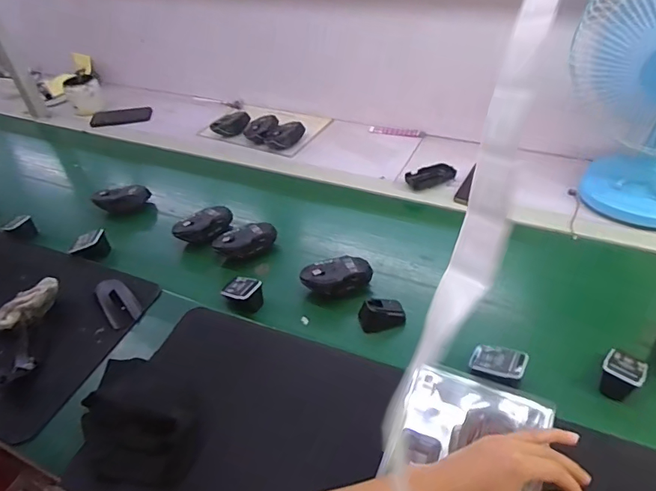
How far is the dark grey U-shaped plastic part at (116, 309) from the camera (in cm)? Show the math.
Edge pixels: (102, 280), (126, 325)
Physical span ≈ 8.7 cm
Span in pixels = √((126 − 102)² + (325 − 280)²) = 51 px
Focal length ≈ 460 px
Distance from the camera = focal length × physical span / span in pixels = 460 × 8.7 / 51 = 78.5 cm
